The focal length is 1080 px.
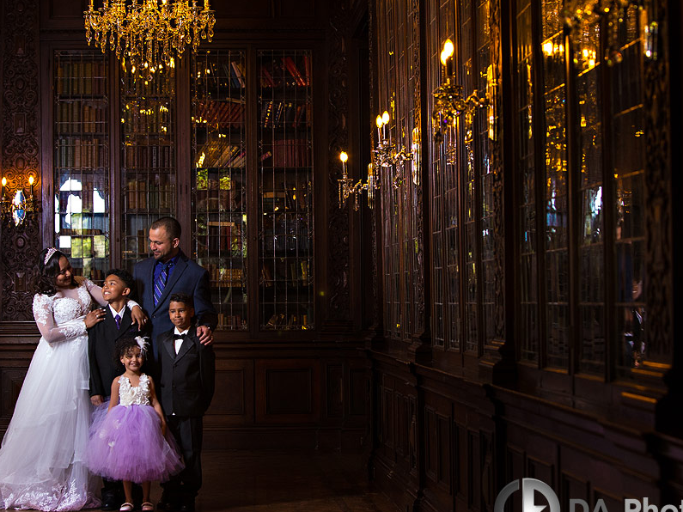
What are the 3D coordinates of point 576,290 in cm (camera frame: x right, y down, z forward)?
(94, 14, 435)

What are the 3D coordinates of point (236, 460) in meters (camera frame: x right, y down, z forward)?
(-1.00, 1.94, 10.36)

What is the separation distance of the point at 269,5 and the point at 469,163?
19.4ft

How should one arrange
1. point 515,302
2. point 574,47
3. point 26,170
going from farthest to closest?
1. point 26,170
2. point 515,302
3. point 574,47

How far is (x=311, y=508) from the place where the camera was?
782 cm

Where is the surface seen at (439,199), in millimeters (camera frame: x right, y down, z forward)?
(639, -368, 7069)

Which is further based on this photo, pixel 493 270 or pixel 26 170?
pixel 26 170

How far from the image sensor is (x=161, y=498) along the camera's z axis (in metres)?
7.66

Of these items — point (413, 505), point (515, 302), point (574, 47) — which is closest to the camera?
point (574, 47)

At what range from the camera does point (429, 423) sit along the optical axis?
702cm

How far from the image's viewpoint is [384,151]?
25.5 feet

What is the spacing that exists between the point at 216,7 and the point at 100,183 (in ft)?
7.32

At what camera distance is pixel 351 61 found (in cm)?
1128

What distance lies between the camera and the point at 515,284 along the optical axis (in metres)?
5.26

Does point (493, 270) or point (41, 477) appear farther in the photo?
point (41, 477)

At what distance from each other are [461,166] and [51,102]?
635cm

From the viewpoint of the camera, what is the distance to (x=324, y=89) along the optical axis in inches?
449

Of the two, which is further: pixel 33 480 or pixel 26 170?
pixel 26 170

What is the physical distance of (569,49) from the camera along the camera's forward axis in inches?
171

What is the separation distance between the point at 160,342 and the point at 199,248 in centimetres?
360

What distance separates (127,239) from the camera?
37.0 feet

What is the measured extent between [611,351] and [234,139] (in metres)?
7.95

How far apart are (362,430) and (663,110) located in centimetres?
802
